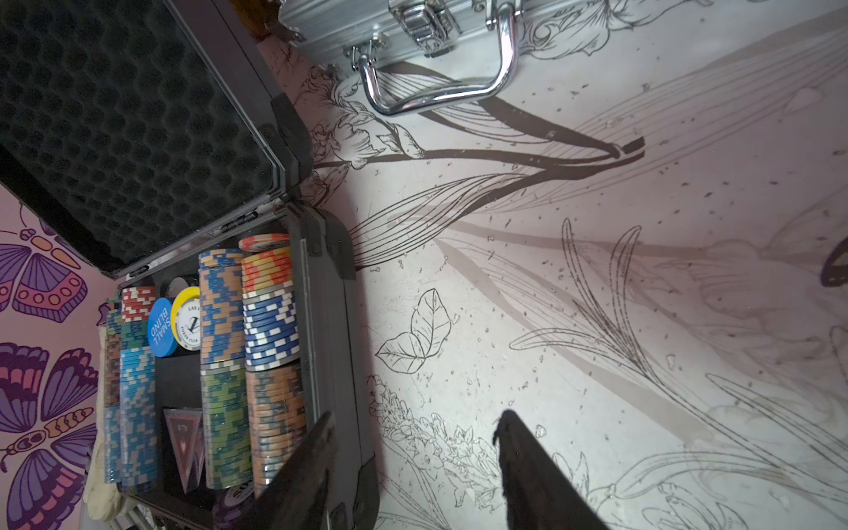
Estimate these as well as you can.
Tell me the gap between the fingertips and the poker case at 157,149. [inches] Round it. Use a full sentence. From the fingertips, the distance to the poker case at 157,149 comes to 11 inches.
